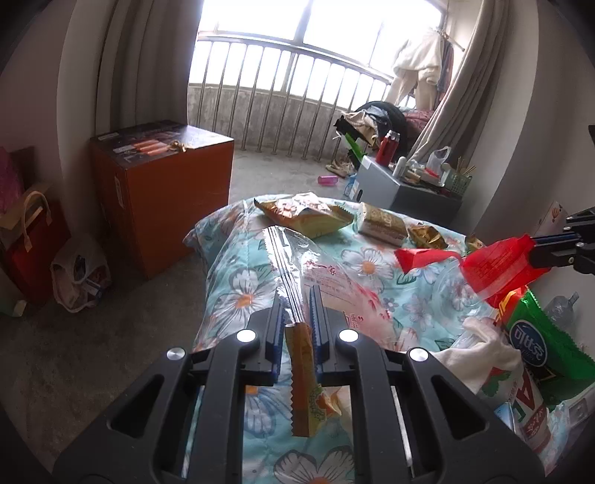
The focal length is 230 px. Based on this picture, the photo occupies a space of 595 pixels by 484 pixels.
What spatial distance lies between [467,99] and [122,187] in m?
1.746

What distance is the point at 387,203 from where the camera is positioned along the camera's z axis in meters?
0.998

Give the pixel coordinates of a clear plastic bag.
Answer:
(327,282)

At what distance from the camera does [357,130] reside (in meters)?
1.480

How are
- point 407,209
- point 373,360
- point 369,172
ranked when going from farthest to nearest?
1. point 369,172
2. point 407,209
3. point 373,360

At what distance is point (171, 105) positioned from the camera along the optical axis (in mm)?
833

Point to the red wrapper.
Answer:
(498, 267)

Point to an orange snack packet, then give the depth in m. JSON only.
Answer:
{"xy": [303, 372], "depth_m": 0.091}

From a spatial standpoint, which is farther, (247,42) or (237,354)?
(247,42)

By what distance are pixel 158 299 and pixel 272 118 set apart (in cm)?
180.1

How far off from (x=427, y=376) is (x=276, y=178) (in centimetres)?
167.0

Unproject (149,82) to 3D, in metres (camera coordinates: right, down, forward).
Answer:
(-0.695, -0.717, 0.708)

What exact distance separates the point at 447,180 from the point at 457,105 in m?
0.497

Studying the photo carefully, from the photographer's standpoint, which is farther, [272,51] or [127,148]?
[272,51]

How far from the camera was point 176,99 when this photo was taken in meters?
0.800

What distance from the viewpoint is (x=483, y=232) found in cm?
114.6

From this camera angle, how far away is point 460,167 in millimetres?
1073

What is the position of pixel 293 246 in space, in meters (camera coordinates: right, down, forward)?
(-0.004, 0.006, 0.158)

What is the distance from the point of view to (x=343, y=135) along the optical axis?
4.706ft

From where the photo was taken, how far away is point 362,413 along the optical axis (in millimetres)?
46
